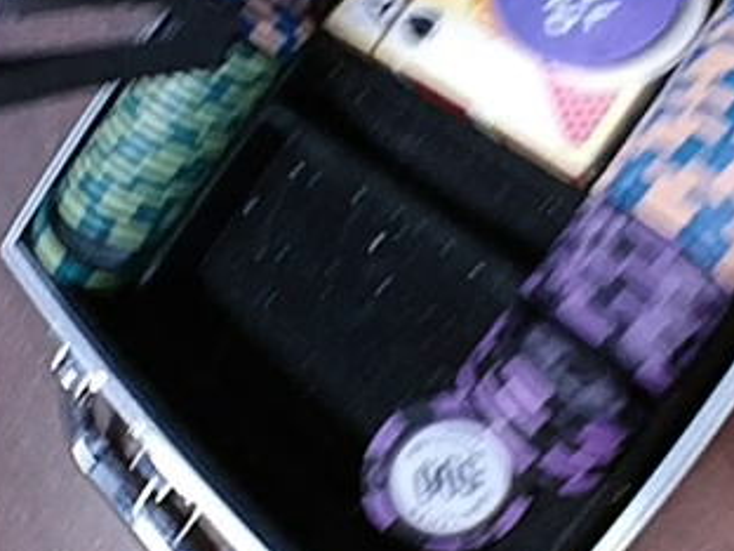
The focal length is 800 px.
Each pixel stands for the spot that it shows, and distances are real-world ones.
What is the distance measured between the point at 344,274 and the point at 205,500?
0.071 m

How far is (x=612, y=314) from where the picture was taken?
0.152 meters

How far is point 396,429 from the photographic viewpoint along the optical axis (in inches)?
6.90

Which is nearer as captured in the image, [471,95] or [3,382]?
[471,95]

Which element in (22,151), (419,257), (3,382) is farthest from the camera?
(22,151)

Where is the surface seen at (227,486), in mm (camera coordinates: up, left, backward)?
(-51, 34, -188)

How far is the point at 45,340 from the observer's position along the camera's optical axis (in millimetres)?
277

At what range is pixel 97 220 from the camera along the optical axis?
22.3cm

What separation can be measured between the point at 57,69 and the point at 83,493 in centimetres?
15.0

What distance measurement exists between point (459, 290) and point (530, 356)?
0.045 meters

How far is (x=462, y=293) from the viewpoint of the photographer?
7.78 inches

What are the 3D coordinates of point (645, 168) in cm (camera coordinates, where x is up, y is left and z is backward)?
(2.2, -5.7, -15.5)

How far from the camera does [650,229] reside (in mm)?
151

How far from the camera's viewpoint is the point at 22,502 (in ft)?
0.871

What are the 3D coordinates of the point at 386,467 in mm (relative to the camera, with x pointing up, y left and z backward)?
(-43, -4, -175)

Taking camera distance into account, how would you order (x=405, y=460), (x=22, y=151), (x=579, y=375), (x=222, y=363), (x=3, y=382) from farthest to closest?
(x=22, y=151), (x=3, y=382), (x=222, y=363), (x=405, y=460), (x=579, y=375)

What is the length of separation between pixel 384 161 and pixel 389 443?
7.6 centimetres

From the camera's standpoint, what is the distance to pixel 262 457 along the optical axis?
7.89 inches

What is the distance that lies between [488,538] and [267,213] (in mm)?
116

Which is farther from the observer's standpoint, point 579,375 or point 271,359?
point 271,359

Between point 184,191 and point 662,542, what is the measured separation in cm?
16.0

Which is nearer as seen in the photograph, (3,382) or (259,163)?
(259,163)

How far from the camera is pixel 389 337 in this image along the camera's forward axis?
0.206 metres
